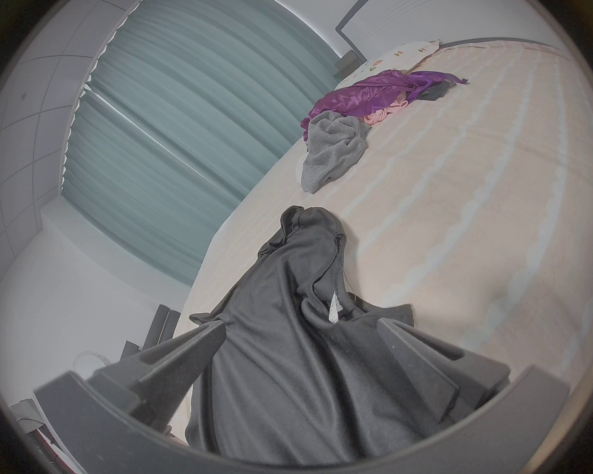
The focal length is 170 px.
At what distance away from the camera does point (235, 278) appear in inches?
17.87

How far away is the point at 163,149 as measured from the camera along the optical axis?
121.4 centimetres

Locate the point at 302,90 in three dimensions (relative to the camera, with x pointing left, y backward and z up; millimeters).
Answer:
(-50, -1164, 1273)

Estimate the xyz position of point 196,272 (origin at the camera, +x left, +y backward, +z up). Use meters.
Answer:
(1.395, -2.088, -0.486)

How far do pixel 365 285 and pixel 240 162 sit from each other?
1574 millimetres

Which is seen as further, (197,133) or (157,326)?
(157,326)

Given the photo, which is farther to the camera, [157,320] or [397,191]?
[157,320]

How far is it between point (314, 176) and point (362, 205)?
16.1 centimetres

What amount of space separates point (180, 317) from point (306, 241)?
3.128ft

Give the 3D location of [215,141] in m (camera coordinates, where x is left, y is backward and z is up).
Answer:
(0.719, -1.285, 0.851)

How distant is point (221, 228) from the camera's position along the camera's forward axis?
4.462ft

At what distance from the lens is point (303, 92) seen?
1175 millimetres

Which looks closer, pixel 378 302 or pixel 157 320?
pixel 378 302

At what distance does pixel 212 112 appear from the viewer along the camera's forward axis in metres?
1.137

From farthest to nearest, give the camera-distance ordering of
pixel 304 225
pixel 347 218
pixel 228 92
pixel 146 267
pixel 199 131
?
pixel 146 267
pixel 199 131
pixel 228 92
pixel 304 225
pixel 347 218

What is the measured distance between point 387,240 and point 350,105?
0.393 m

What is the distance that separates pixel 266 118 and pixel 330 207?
1390 mm

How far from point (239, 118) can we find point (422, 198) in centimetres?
156.1

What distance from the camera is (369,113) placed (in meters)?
0.369

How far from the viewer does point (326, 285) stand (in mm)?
185

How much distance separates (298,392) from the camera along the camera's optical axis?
0.135 metres

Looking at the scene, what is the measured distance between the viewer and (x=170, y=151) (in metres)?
1.242

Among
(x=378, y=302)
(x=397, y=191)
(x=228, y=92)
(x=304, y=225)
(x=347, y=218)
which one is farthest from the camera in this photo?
(x=228, y=92)
